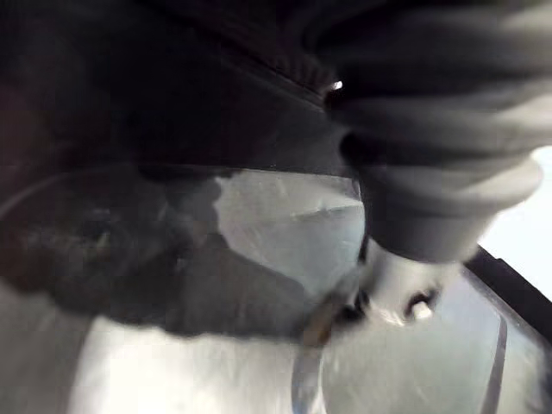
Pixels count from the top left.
Question: From the camera's viewpoint, is the surface at (429,147) closer in than the surface at (154,123)?
Answer: Yes

Question: Give me the range from the camera to the surface at (7,349).
Answer: 7.4 cm, roughly.

Question: Pick the nearer of the surface at (121,235) and the surface at (351,128).
Answer: The surface at (351,128) is nearer the lens.

Question: Depth reading at the surface at (105,237)?
Answer: It's 9.8 cm away.

Question: Judging from the image, how far is the surface at (15,368) from the surface at (154,123)?
Answer: Estimated: 9.0 cm.

Question: What's the distance to the surface at (15,368) from the camera position?
Answer: Looks like 7.4 cm.

